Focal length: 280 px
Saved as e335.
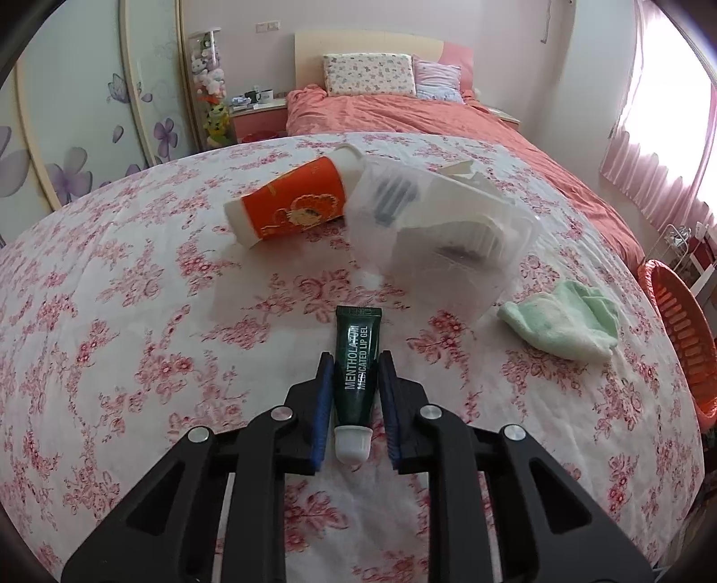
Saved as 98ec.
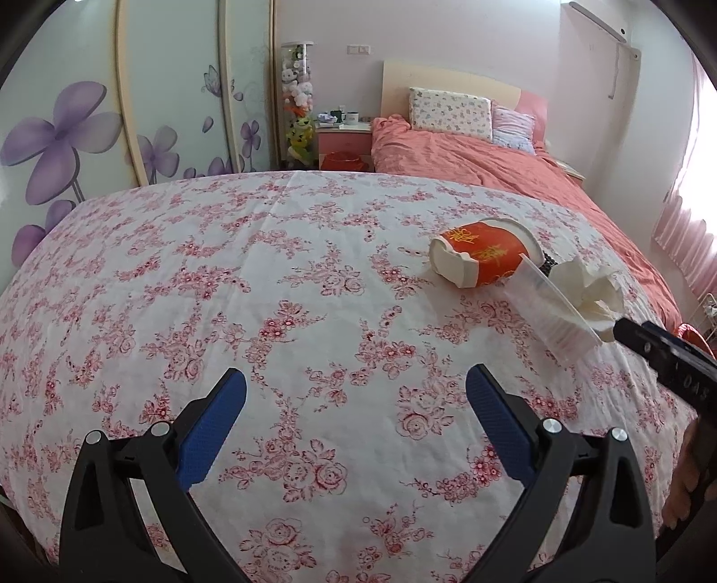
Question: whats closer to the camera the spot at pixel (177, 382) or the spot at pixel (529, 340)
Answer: the spot at pixel (177, 382)

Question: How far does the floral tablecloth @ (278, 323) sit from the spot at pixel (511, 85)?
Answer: approximately 260.6 cm

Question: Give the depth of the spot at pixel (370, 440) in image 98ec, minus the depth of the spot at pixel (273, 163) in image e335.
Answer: -12.8 cm

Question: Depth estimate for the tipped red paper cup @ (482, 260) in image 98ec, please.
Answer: approximately 20.6 cm

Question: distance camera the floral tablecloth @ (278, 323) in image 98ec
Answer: approximately 19.7 cm

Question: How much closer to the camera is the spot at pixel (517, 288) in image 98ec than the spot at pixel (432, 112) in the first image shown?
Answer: 122.0 cm

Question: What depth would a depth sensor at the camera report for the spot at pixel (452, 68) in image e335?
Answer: approximately 161.0 cm

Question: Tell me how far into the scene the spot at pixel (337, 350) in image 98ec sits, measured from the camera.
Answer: approximately 18.3 cm

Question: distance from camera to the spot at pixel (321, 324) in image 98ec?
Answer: approximately 19.8 cm

